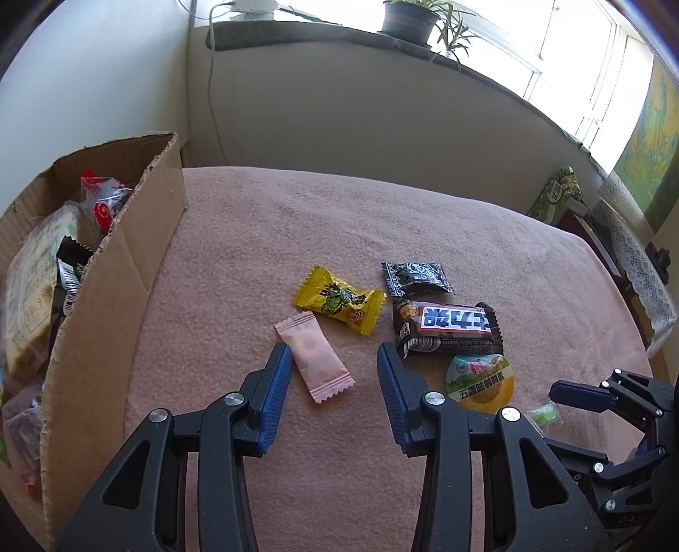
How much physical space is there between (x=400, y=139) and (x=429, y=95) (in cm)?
14.4

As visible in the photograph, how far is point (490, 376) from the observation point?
118 mm

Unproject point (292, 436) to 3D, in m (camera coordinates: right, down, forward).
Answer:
(-0.019, 0.069, 0.102)

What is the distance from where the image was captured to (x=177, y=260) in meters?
0.149

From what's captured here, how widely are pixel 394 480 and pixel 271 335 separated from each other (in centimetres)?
9.6

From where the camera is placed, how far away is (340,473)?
0.093m

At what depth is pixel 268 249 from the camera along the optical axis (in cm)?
16.8

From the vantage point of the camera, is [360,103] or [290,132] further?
[290,132]

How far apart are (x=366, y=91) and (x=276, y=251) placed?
1.744 feet

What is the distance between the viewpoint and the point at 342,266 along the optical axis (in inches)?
6.73

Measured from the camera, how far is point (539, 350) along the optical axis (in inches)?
6.13

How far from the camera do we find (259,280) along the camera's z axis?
0.151m

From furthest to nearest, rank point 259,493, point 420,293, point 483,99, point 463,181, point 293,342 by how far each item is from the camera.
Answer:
point 463,181 → point 483,99 → point 420,293 → point 293,342 → point 259,493

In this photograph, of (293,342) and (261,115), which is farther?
(261,115)

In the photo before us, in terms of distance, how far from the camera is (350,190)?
0.753 ft

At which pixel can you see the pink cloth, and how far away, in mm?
(425, 221), 223 mm

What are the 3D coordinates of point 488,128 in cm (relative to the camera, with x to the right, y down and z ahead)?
(43.2, -42.9, 54.6)

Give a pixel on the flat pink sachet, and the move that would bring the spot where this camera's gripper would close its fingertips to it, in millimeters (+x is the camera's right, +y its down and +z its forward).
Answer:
(314, 357), offset (-10, 2, -6)

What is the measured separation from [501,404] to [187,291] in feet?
0.630
